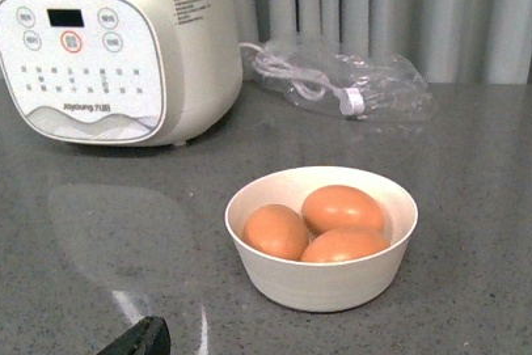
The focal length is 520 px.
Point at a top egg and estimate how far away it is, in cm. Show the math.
Position in the image: (332, 207)
Endpoints: (301, 211), (378, 206)
Apparent size = sqrt((378 - 301)^2 + (211 - 206)^2) = 77 px
Real size ≈ 5.3 cm
Distance from the camera = focal length * real size / apparent size = 520 * 5.3 / 77 = 35.8 cm
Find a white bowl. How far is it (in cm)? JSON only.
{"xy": [320, 287], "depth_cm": 29.3}
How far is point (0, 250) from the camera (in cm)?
37.4
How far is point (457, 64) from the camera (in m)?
0.727
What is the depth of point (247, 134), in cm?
56.9
